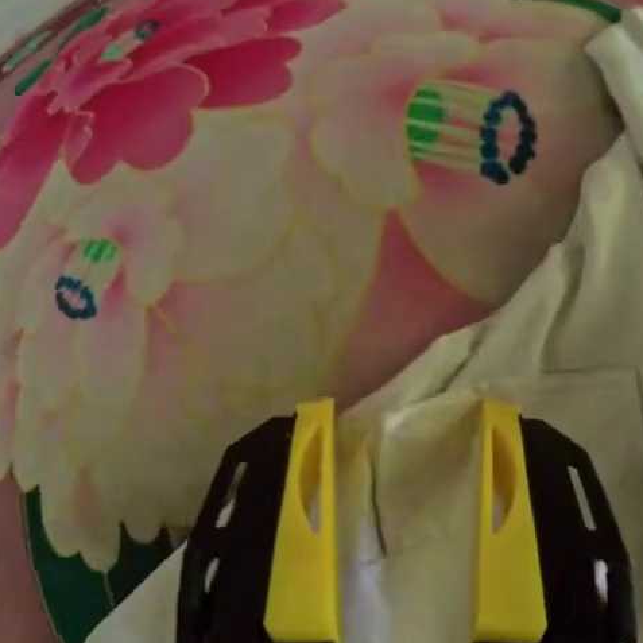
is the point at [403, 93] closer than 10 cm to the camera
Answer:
no
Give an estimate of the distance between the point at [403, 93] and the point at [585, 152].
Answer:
Around 15 cm.
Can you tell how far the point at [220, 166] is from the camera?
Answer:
The point at [220, 166] sits about 29 cm away.
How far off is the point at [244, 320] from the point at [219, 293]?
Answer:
Best guess: 3 cm.
